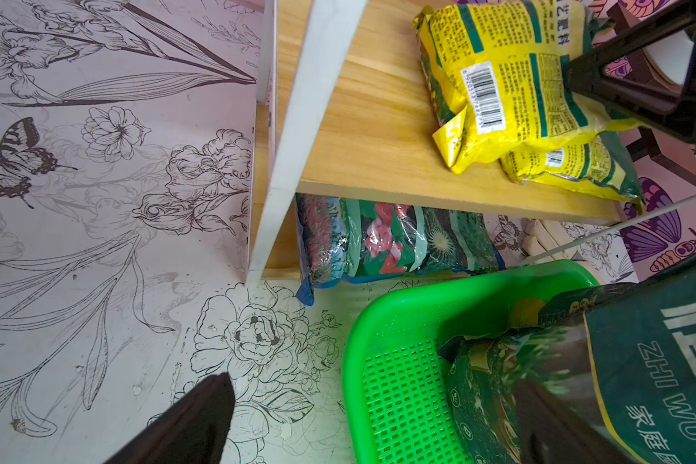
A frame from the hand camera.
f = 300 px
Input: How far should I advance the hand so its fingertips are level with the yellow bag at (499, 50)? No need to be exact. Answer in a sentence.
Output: Along the tool axis, the yellow bag at (499, 50) sits beyond the tool tip by 0.13 metres.
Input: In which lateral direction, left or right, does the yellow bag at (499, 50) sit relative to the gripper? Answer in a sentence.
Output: The yellow bag at (499, 50) is positioned to the gripper's right.
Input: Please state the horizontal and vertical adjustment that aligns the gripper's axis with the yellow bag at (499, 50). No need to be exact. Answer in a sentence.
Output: Aligning the claw with the yellow bag at (499, 50) in the gripper's frame takes 0.07 metres to the right and 0.09 metres up.
